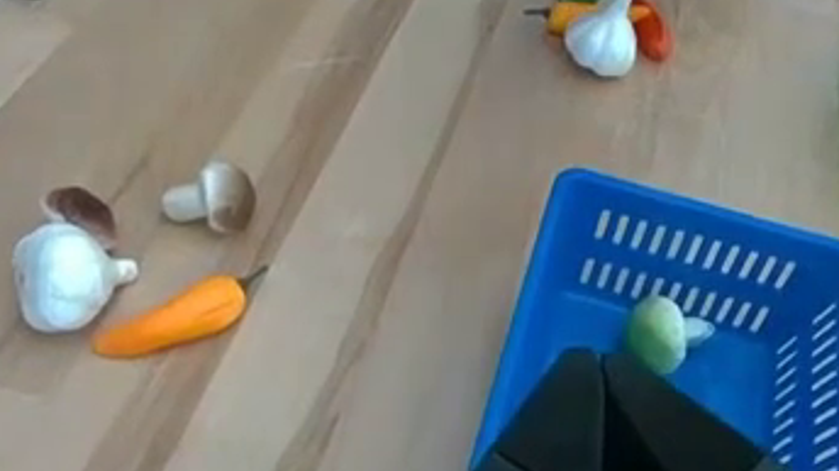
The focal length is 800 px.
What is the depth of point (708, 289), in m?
0.30
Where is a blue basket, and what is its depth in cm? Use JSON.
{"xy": [635, 242], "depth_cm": 29.8}
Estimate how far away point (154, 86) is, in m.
0.36
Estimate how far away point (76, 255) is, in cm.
26.8
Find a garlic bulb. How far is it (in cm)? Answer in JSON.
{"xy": [598, 40], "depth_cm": 38.9}
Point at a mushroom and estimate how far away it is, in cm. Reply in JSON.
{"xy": [213, 198], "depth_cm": 30.0}
